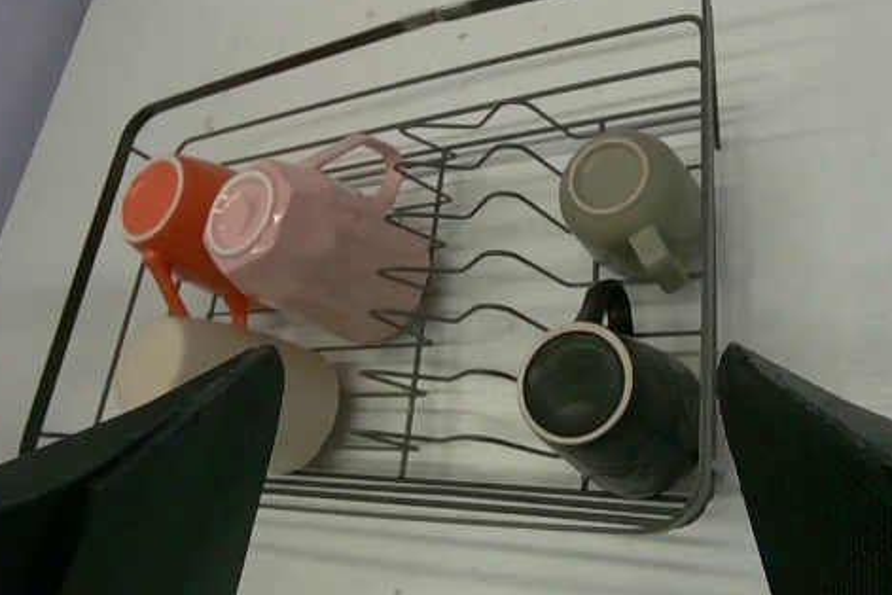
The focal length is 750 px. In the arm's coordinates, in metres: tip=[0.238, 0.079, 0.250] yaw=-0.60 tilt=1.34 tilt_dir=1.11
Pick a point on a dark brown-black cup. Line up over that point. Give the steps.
Dark brown-black cup: at (606, 398)
Spot straight below the gripper: (760, 475)
Offset right in the picture ~ -0.032 m
Offset up in the picture ~ 0.018 m
Picture right, in the arm's axes = (cos(yaw), sin(yaw)) = (cos(-0.60), sin(-0.60)) = (0.825, -0.565)
Picture up, in the arm's axes = (-sin(yaw), cos(yaw)) = (0.565, 0.825)
Move = offset right * picture right + offset up * picture up = -0.032 * (0.825, -0.565) + 0.018 * (0.565, 0.825) = (-0.016, 0.033) m
Target = tip + move = (0.238, 0.079) + (-0.016, 0.033) = (0.222, 0.112) m
Length of the move = sqrt((-0.016)**2 + 0.033**2) = 0.037 m
Already lined up (within 0.02 m)? 0.037 >= 0.02, so no
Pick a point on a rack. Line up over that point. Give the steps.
Rack: at (438, 450)
Spot straight below the gripper: (760, 475)
Offset right in the picture ~ -0.177 m
Offset up in the picture ~ 0.025 m
Picture right, in the arm's axes = (cos(yaw), sin(yaw)) = (cos(-0.60), sin(-0.60)) = (0.825, -0.565)
Picture up, in the arm's axes = (-sin(yaw), cos(yaw)) = (0.565, 0.825)
Move = offset right * picture right + offset up * picture up = -0.177 * (0.825, -0.565) + 0.025 * (0.565, 0.825) = (-0.132, 0.121) m
Target = tip + move = (0.238, 0.079) + (-0.132, 0.121) = (0.106, 0.200) m
Length of the move = sqrt((-0.132)**2 + 0.121**2) = 0.179 m
Already lined up (within 0.02 m)? 0.179 >= 0.02, so no
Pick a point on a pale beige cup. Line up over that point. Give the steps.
Pale beige cup: at (169, 351)
Spot straight below the gripper: (760, 475)
Offset right in the picture ~ -0.251 m
Offset up in the picture ~ 0.059 m
Picture right, in the arm's axes = (cos(yaw), sin(yaw)) = (cos(-0.60), sin(-0.60)) = (0.825, -0.565)
Picture up, in the arm's axes = (-sin(yaw), cos(yaw)) = (0.565, 0.825)
Move = offset right * picture right + offset up * picture up = -0.251 * (0.825, -0.565) + 0.059 * (0.565, 0.825) = (-0.174, 0.190) m
Target = tip + move = (0.238, 0.079) + (-0.174, 0.190) = (0.064, 0.269) m
Length of the move = sqrt((-0.174)**2 + 0.190**2) = 0.258 m
Already lined up (within 0.02 m)? 0.258 >= 0.02, so no
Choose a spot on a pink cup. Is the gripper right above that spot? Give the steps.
Pink cup: at (300, 241)
Spot straight below the gripper: (760, 475)
Offset right in the picture ~ -0.183 m
Offset up in the picture ~ 0.110 m
Picture right, in the arm's axes = (cos(yaw), sin(yaw)) = (cos(-0.60), sin(-0.60)) = (0.825, -0.565)
Picture up, in the arm's axes = (-sin(yaw), cos(yaw)) = (0.565, 0.825)
Move = offset right * picture right + offset up * picture up = -0.183 * (0.825, -0.565) + 0.110 * (0.565, 0.825) = (-0.089, 0.194) m
Target = tip + move = (0.238, 0.079) + (-0.089, 0.194) = (0.149, 0.273) m
Length of the move = sqrt((-0.089)**2 + 0.194**2) = 0.213 m
Lined up (within 0.02 m)? 0.213 >= 0.02, so no
